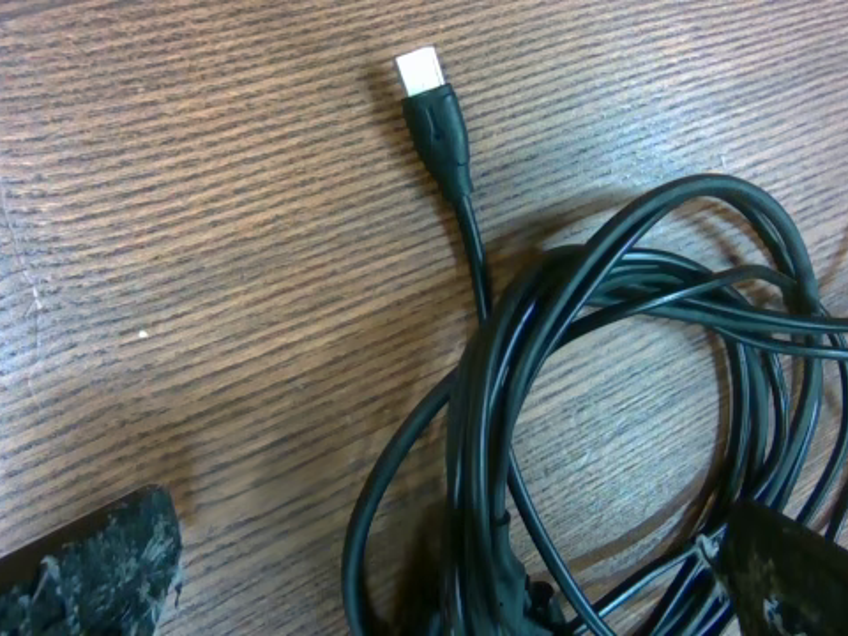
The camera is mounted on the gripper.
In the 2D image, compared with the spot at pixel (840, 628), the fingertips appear higher.
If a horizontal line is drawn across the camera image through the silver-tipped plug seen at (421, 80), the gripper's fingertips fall below it.
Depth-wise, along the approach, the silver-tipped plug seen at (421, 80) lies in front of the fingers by 4.6 centimetres.
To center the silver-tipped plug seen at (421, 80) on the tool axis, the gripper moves 0.6 centimetres to the left and 6.5 centimetres up.
